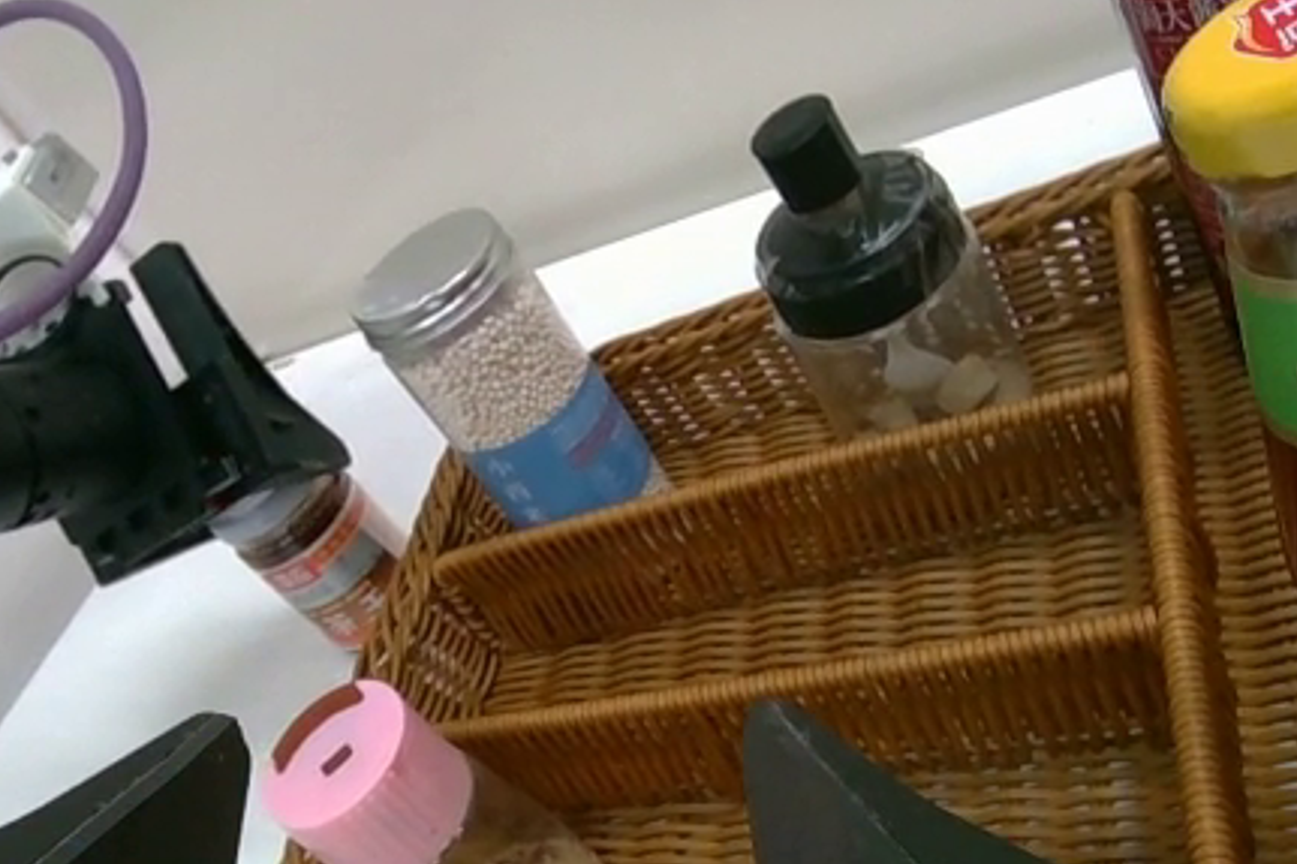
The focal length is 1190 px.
How far should the jaws open to grab the black-lidded jar at 871,266, in metres? Return JSON.
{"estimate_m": 0.059}
Can you tell how far the basket at 1030,600 is from the camera, in metres? Return JSON.
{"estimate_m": 0.356}
Figure out the length of the black-lidded jar at 871,266. I need it in metres. Return JSON.
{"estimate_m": 0.102}
